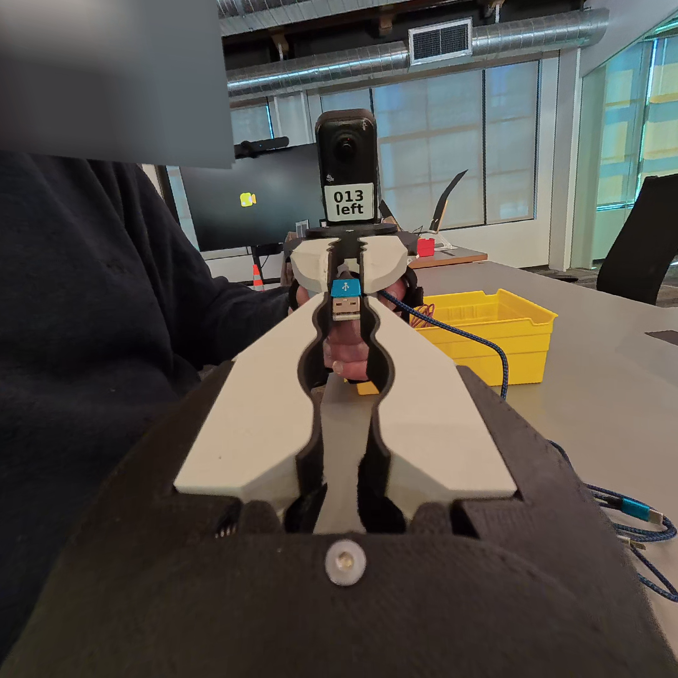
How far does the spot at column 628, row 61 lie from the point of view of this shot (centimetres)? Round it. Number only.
399
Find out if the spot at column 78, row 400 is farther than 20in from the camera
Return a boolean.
false
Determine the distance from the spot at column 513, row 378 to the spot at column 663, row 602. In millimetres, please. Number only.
297
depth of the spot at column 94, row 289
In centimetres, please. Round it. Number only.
26
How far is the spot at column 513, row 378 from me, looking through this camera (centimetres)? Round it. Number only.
48
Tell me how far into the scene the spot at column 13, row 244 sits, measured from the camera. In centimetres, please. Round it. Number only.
22
